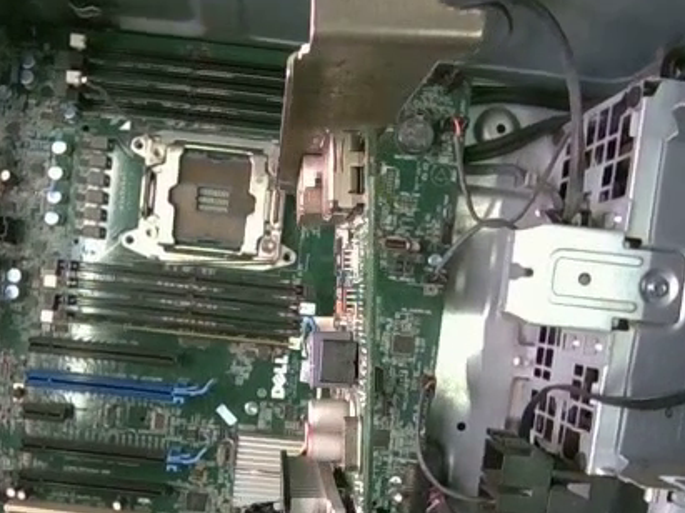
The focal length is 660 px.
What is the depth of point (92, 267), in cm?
38.9
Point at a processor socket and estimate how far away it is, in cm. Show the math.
Pixel: (210, 210)
Edge pixels: (143, 195), (280, 208)
Size in the image = √((280 − 143)² + (208 − 195)²) = 138 px
Physical size ≈ 8.1 cm
Depth = focal length × physical size ÷ size in the image = 660 × 8.1 ÷ 138 = 38.7 cm
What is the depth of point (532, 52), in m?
0.350
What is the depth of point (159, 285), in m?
0.391
